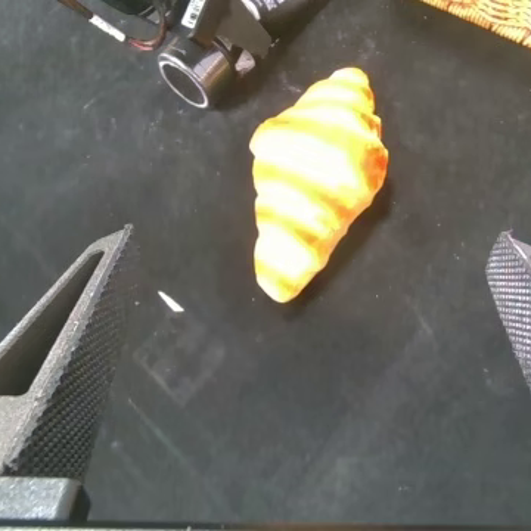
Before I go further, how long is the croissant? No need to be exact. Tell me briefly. around 12 cm
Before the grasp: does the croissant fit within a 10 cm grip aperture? yep
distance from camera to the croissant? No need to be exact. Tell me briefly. I'd estimate 27 cm.
